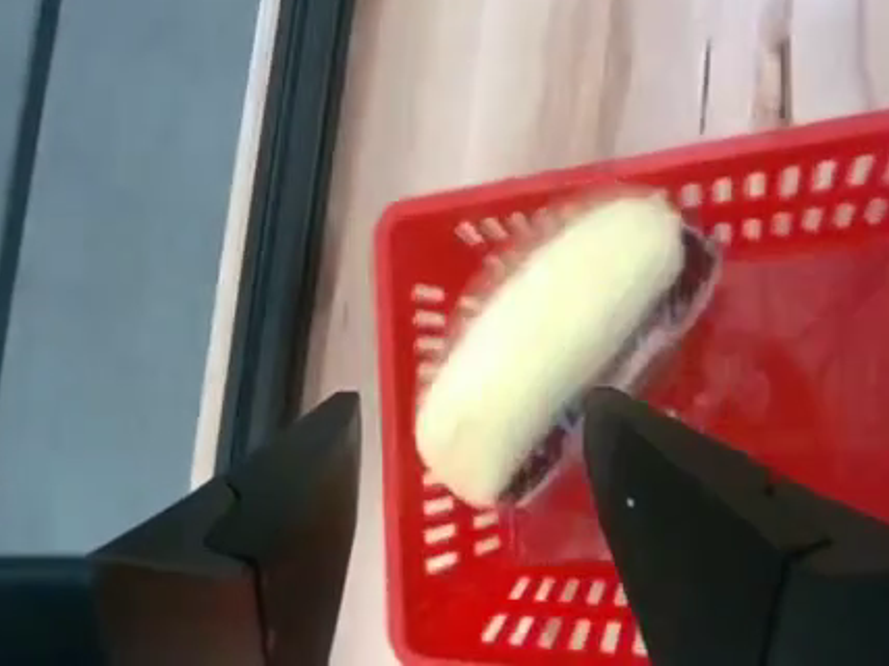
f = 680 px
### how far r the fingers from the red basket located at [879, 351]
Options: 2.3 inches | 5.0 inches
5.0 inches

